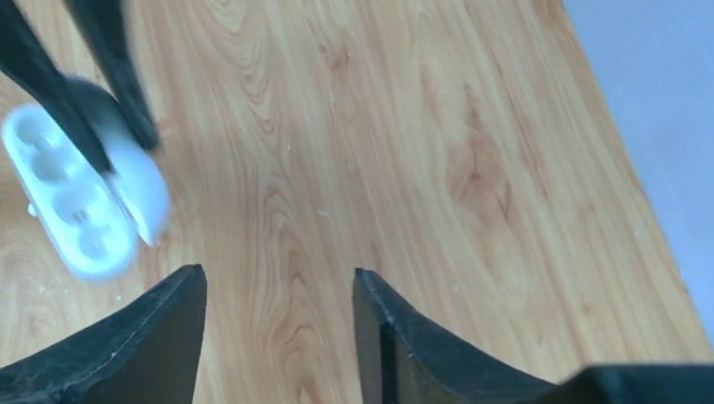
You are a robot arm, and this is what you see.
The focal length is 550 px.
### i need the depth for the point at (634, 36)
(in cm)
around 50.4 cm

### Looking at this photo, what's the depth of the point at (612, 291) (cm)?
around 48.6 cm

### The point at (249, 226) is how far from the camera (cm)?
around 43.8 cm

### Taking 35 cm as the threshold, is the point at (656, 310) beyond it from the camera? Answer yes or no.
yes

